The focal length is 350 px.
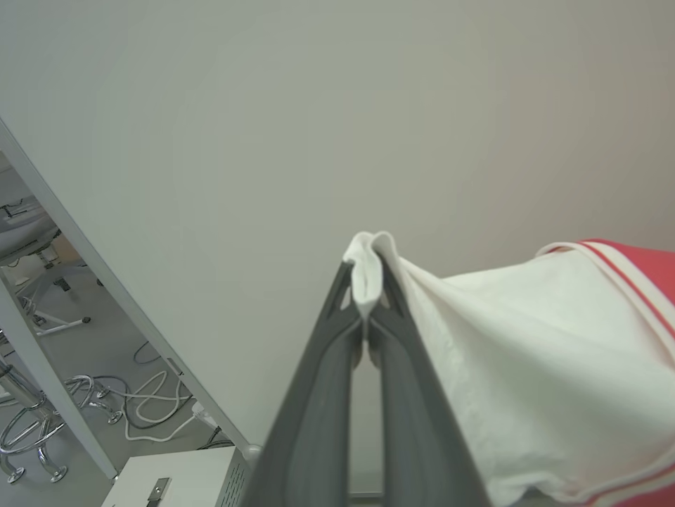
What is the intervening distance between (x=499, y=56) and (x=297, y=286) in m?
0.26

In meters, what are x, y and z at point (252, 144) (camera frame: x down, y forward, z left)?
(-0.087, 0.274, 0.068)

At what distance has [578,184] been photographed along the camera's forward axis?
250mm

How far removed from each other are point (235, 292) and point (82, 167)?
0.18 metres

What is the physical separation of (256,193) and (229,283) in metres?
0.11

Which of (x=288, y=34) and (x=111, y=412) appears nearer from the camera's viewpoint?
(x=288, y=34)

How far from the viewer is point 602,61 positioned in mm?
205

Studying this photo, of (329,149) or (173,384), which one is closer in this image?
(329,149)

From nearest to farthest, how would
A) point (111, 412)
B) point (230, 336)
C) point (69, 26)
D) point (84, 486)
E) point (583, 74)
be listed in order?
point (583, 74), point (69, 26), point (230, 336), point (84, 486), point (111, 412)

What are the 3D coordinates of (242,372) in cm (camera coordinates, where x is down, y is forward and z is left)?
(15.1, 44.2, 12.0)

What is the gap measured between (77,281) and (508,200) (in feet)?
8.95

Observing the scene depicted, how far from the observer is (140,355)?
53.68 inches

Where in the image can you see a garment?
[557,367]

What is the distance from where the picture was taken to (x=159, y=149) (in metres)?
0.29

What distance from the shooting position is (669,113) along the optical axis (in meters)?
0.21

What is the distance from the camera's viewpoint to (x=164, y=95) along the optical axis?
0.26 m

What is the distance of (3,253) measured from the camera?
1.77m

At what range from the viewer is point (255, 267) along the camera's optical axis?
13.54 inches
